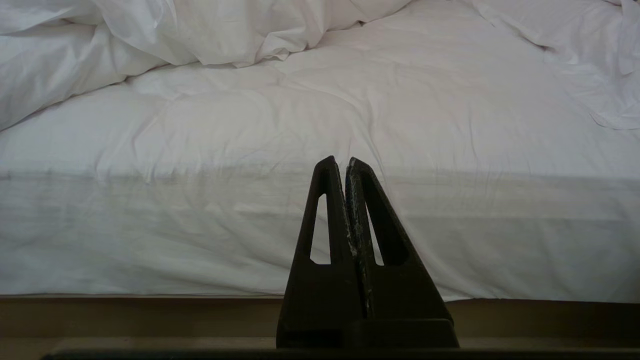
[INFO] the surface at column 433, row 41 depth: 69.6cm
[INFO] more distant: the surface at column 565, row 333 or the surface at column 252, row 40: the surface at column 565, row 333
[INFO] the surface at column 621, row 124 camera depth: 42.9cm
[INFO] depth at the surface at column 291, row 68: 58.0cm
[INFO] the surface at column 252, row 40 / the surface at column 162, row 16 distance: 14.8cm
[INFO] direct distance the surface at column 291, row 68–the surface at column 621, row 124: 49.7cm
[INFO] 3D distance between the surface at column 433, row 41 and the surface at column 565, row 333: 70.4cm
